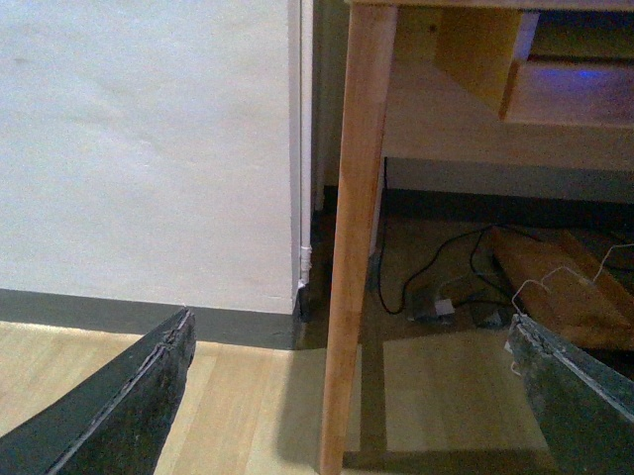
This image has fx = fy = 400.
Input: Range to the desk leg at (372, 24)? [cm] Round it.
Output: roughly 31 centimeters
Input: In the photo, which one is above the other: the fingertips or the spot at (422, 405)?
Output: the fingertips
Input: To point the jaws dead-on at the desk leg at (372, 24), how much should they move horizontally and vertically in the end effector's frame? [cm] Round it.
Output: 4 centimeters right and 6 centimeters up
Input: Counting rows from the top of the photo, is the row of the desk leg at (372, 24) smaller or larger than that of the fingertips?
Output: smaller
